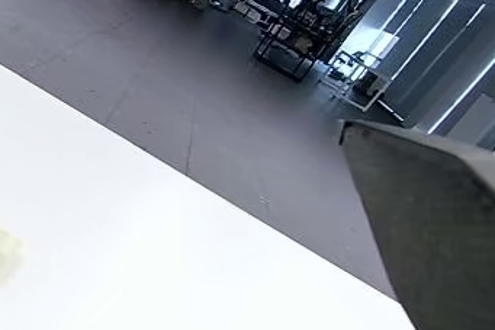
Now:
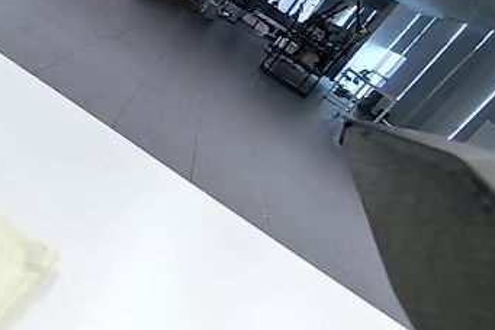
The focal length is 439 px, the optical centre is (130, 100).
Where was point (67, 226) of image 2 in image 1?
[33, 212]
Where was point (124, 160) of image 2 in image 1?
[97, 146]
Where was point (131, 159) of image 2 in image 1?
[105, 145]
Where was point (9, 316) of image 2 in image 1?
out of view
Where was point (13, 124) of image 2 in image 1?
out of view
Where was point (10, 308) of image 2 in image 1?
out of view
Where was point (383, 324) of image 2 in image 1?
[369, 297]
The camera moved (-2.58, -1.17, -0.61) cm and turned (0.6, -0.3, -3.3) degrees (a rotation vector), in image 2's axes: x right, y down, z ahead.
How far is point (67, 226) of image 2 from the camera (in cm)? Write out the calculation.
In image 1: (33, 212)
Lens distortion: small
With the camera's turn undone = (33, 212) rotated by (-0.6, 0.3, 3.3) degrees = (29, 211)
Disparity in x = 29 - 67 = -38 px
Pixels from centre = 29 - 130 = -101 px
Depth = (focal length * move right - pixels from centre * move ahead) / disparity = (439 * (-2.58) - (-101) * (-0.61)) / (-38) = (-1132.62 - 61.61) / (-38) = -1194.23 / (-38) = 31.4 cm
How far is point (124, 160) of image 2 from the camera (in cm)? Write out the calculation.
In image 1: (97, 146)
Lens distortion: small
With the camera's turn undone = (97, 146) rotated by (-0.6, 0.3, 3.3) degrees = (97, 149)
Disparity in x = 97 - 124 = -27 px
Pixels from centre = 97 - 130 = -33 px
Depth = (focal length * move right - pixels from centre * move ahead) / disparity = (439 * (-2.58) - (-33) * (-0.61)) / (-27) = (-1132.62 - 20.13) / (-27) = -1152.75 / (-27) = 42.7 cm
